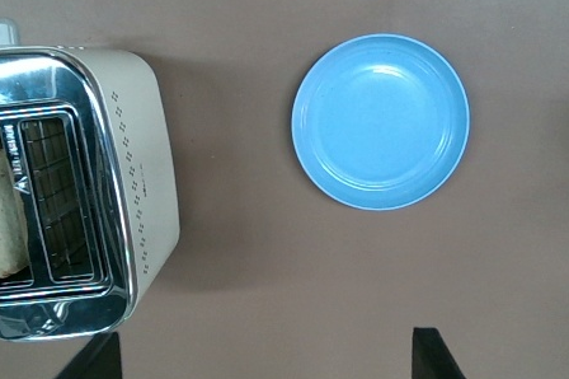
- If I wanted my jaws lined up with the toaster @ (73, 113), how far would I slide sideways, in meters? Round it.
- 0.17m left
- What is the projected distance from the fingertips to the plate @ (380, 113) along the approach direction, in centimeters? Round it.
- 40cm
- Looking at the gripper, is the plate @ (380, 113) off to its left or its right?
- Right
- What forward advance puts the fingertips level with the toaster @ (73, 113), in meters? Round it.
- 0.23m
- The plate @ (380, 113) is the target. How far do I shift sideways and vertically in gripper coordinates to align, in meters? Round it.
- 0.10m right, 0.07m up
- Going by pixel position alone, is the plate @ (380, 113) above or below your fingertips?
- Above
